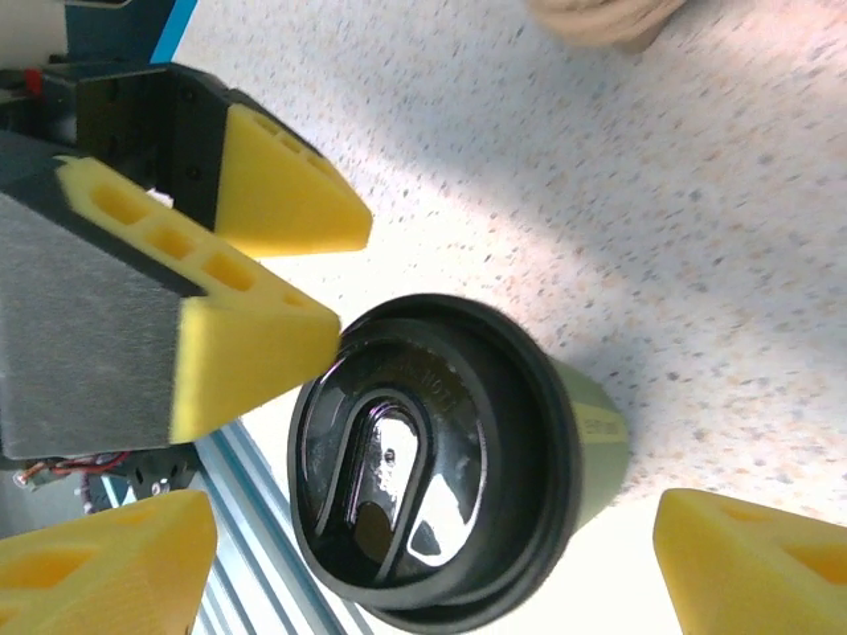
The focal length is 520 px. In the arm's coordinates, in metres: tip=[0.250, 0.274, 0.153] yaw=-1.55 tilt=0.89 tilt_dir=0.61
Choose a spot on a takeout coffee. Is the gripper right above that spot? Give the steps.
Takeout coffee: pixel (437, 463)
Spot straight below the gripper: (491, 504)
Offset right in the picture ≈ -0.013 m
Offset up in the picture ≈ 0.008 m
Picture right, in the arm's axes = (cos(yaw), sin(yaw)) = (cos(-1.55), sin(-1.55)) = (0.021, -1.000)
Picture up, in the arm's axes = (-sin(yaw), cos(yaw)) = (1.000, 0.021)
Move = offset right × picture right + offset up × picture up = -0.013 × (0.021, -1.000) + 0.008 × (1.000, 0.021) = (0.008, 0.013) m
Goal = tip + move = (0.250, 0.274) + (0.008, 0.013) = (0.258, 0.287) m
Length of the move = √(0.008² + 0.013²) = 0.015 m
Lined up (within 0.02 m)? 0.015 < 0.02, so yes
